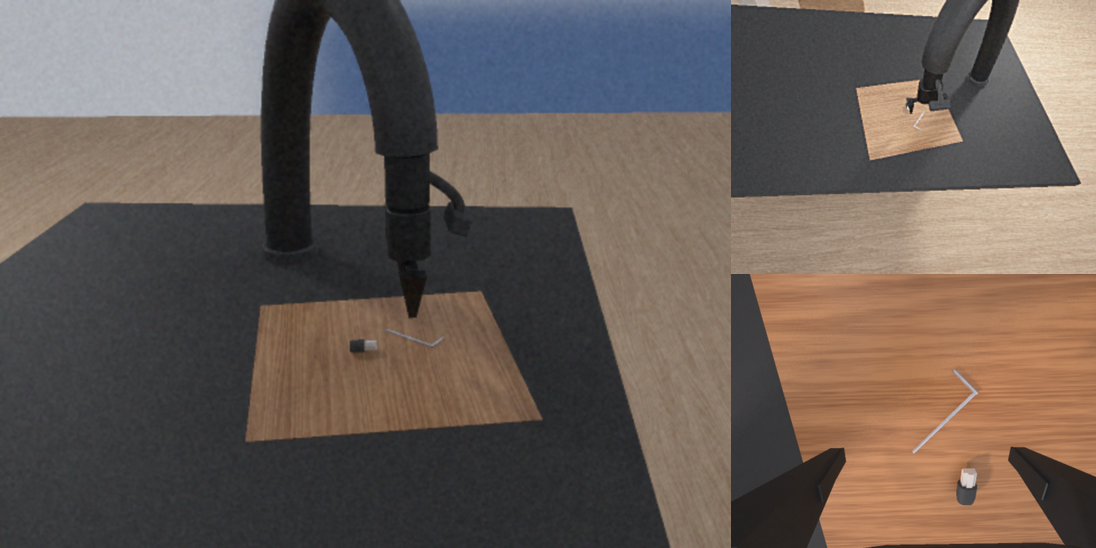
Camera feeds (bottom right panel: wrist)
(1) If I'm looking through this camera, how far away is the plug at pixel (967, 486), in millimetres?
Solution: It's 160 mm away.
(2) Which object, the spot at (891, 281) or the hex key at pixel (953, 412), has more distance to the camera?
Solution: The hex key at pixel (953, 412) is the more distant one.
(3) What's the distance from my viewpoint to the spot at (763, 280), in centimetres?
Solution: The spot at (763, 280) sits about 11.6 cm away.
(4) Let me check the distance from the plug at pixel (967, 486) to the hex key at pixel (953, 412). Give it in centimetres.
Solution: Best guess: 6.9 cm.
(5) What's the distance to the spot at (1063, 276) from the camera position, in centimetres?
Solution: 11.7 cm or so.
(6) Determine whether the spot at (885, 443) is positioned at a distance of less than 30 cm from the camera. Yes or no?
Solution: Yes.
